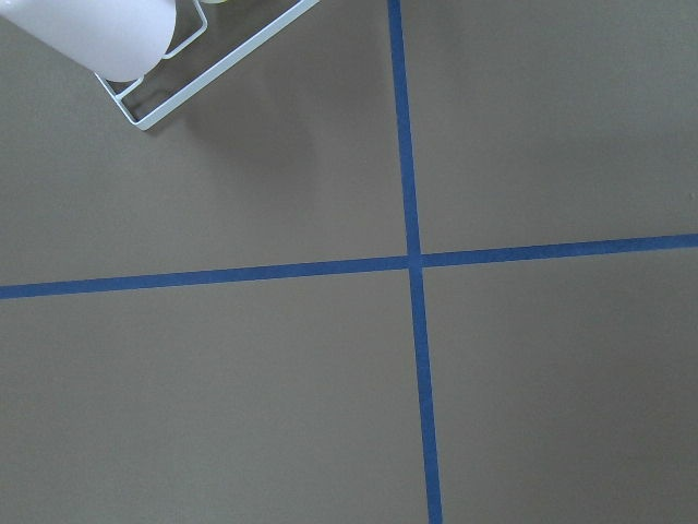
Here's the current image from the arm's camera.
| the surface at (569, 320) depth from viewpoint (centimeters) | 37.1 |
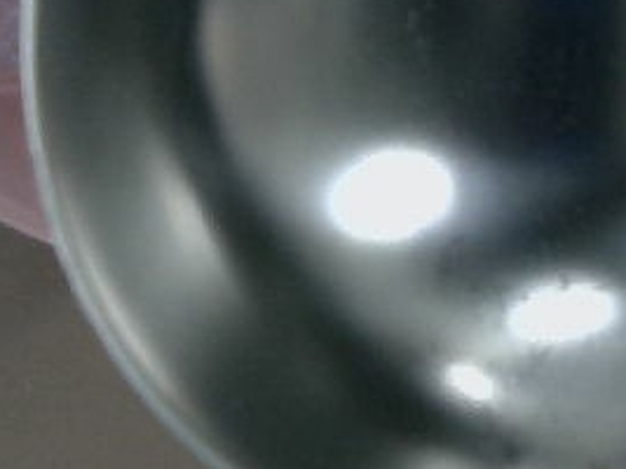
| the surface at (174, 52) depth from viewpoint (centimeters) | 12.0 |
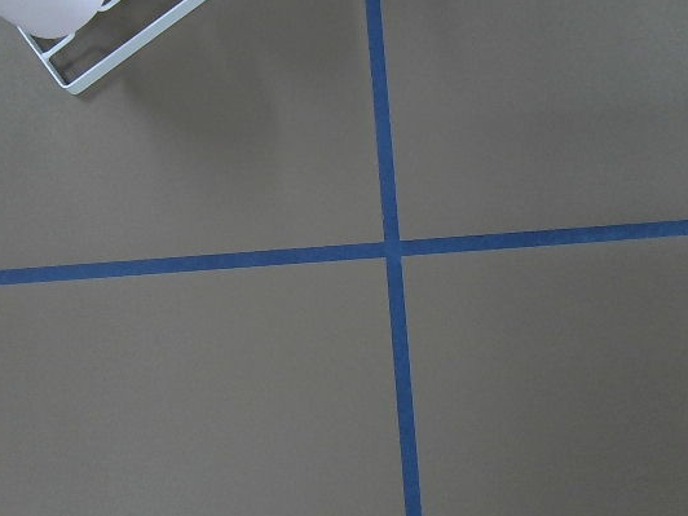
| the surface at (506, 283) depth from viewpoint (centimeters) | 38.5 |
